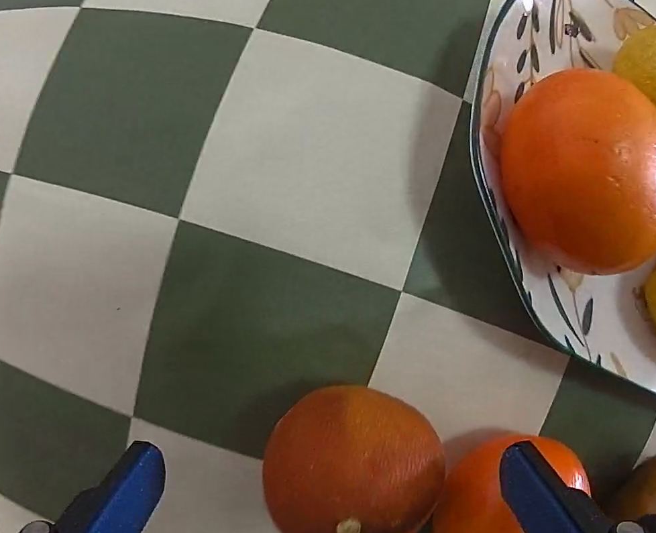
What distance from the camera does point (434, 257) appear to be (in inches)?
5.46

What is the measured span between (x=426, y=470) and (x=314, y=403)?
0.036m

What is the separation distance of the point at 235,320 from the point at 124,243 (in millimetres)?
48

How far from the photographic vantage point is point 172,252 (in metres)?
0.132

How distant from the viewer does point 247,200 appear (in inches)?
5.25

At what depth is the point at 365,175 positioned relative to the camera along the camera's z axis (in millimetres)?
136

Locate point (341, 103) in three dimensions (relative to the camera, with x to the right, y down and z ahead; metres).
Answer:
(0.004, -0.057, 0.134)

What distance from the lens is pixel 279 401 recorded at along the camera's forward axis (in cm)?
13.7

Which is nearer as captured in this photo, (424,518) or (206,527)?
(424,518)

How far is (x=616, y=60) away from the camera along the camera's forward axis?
113 mm

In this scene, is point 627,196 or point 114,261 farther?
point 114,261

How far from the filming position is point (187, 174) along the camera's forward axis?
5.18 inches

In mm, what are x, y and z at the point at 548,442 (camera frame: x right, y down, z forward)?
(79, 60, 120)

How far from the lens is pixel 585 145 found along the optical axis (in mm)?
84

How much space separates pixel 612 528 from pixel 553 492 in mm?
18

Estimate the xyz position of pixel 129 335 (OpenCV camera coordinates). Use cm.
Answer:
(-7.0, 2.3, 13.2)

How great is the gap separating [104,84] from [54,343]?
0.100 metres

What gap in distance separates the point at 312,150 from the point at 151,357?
9.0 centimetres

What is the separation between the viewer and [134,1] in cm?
12.6

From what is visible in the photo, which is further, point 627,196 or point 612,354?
point 612,354
